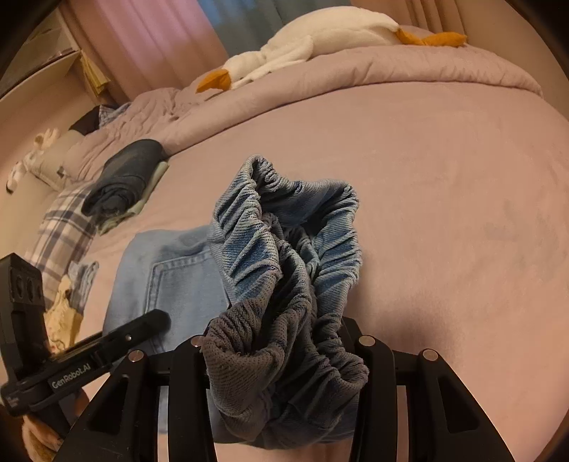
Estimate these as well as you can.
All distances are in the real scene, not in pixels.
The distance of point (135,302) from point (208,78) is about 72.1 centimeters.
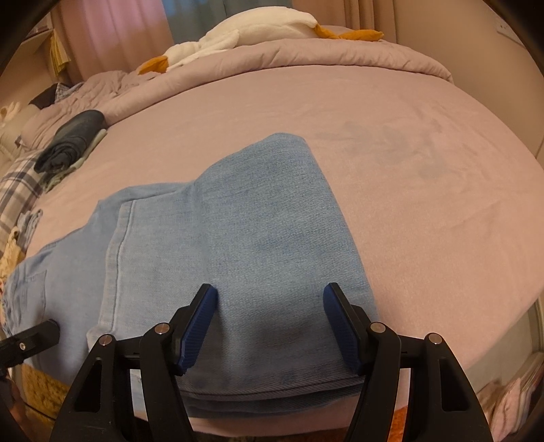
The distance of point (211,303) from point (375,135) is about 23.3 centimeters.
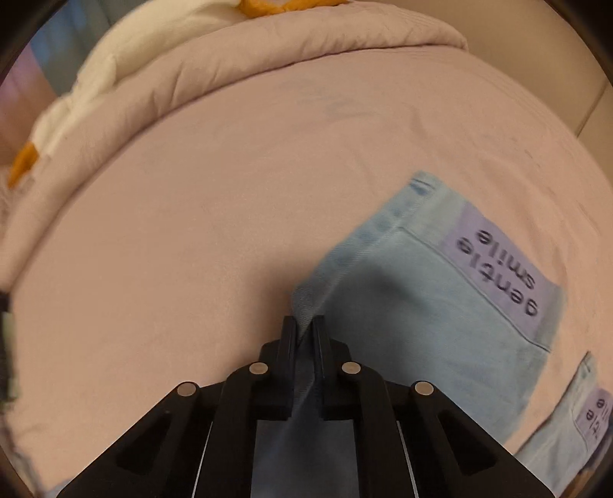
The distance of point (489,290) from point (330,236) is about 12.0 centimeters.
